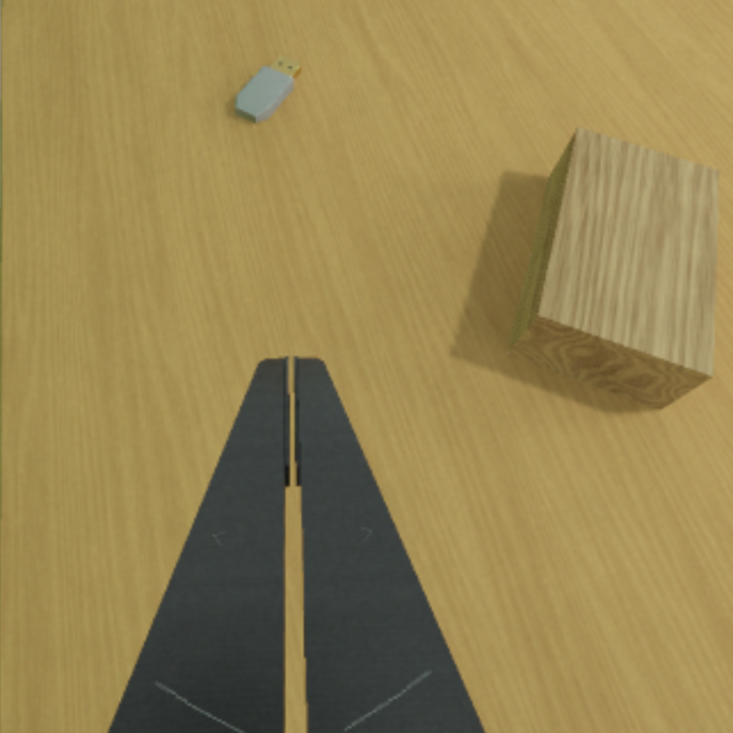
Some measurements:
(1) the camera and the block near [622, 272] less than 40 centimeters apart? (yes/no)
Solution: yes
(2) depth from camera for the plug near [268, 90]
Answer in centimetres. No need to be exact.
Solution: 26 centimeters
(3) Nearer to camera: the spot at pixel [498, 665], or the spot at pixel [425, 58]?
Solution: the spot at pixel [498, 665]
